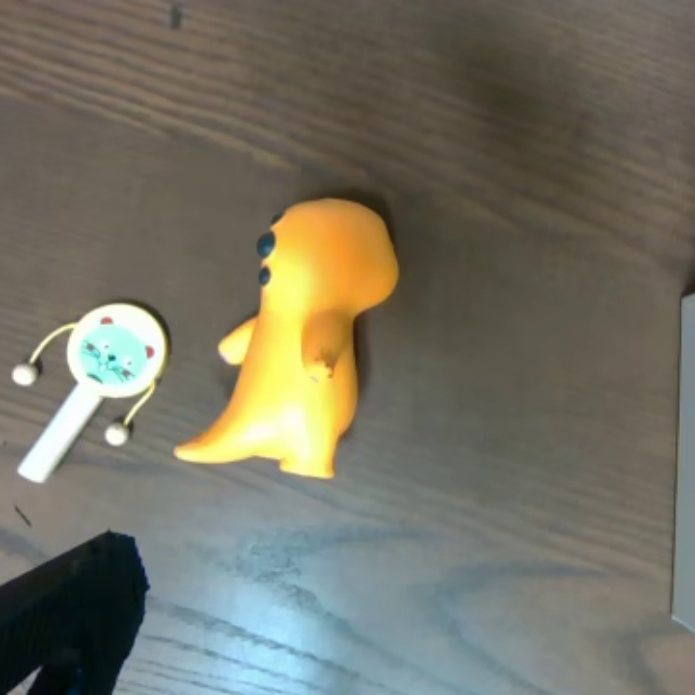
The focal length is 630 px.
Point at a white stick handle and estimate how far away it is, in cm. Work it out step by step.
Pixel: (74, 414)
Edges: (29, 478), (90, 391)
Span in the image = √((90 - 29)² + (478 - 391)²) = 106 px
True span ≈ 5.4 cm
Distance = focal length × true span / span in the image = 630 × 5.4 / 106 = 32.1 cm
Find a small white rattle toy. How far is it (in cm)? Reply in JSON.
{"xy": [118, 340], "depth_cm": 33.5}
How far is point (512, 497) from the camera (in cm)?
35.4
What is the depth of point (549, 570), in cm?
35.2
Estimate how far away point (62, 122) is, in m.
0.352
